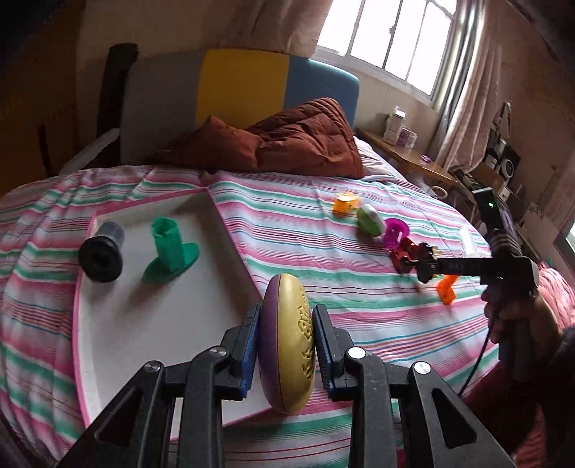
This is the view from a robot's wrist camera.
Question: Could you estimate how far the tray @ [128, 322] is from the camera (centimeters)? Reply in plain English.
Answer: Looking through the camera, the tray @ [128, 322] is about 17.4 centimeters away.

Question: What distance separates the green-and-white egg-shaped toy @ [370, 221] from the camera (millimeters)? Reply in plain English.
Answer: The range from the camera to the green-and-white egg-shaped toy @ [370, 221] is 346 millimeters.

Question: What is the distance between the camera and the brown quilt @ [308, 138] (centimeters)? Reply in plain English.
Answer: From the viewpoint of this photo, the brown quilt @ [308, 138] is 49.3 centimeters away.

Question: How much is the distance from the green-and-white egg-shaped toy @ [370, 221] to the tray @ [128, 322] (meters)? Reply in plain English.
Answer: The 3D distance between the green-and-white egg-shaped toy @ [370, 221] and the tray @ [128, 322] comes to 0.366 meters.

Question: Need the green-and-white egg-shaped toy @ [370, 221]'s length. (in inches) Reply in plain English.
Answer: The length of the green-and-white egg-shaped toy @ [370, 221] is about 2.3 inches.

